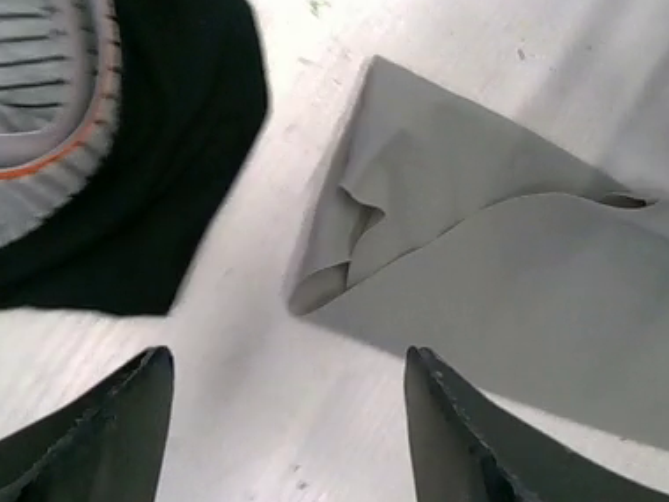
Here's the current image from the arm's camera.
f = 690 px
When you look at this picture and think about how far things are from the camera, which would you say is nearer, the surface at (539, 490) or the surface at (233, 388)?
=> the surface at (539, 490)
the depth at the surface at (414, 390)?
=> 13.4 centimetres
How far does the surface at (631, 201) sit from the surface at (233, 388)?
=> 15.0 centimetres
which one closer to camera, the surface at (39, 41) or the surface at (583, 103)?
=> the surface at (39, 41)
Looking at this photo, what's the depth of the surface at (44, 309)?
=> 21.6 centimetres
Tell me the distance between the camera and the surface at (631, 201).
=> 23.8 centimetres
